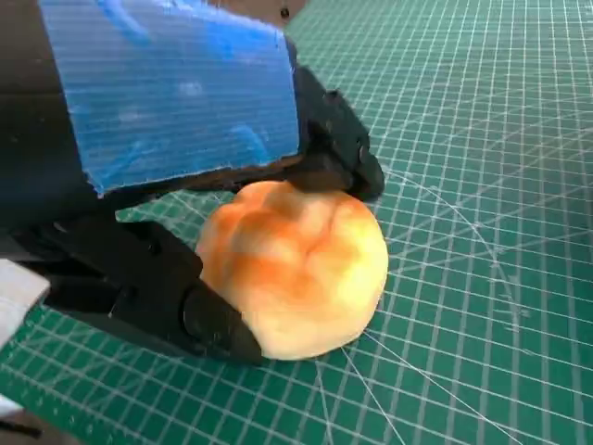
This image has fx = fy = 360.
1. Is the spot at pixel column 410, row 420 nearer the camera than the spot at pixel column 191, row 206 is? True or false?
True.
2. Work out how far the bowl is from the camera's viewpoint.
Bowl not found.
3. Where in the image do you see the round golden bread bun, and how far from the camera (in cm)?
column 296, row 263, 11.3cm
